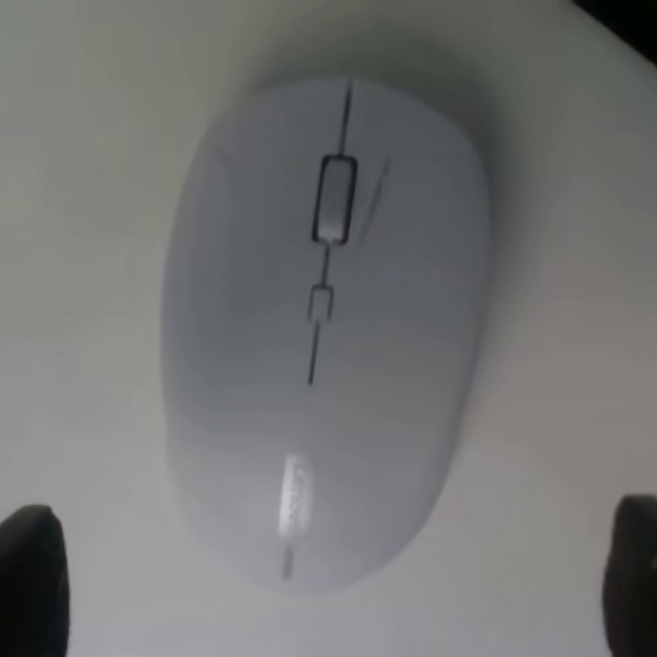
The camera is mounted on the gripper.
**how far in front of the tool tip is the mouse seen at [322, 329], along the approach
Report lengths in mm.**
37 millimeters

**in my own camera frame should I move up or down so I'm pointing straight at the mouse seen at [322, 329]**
Up

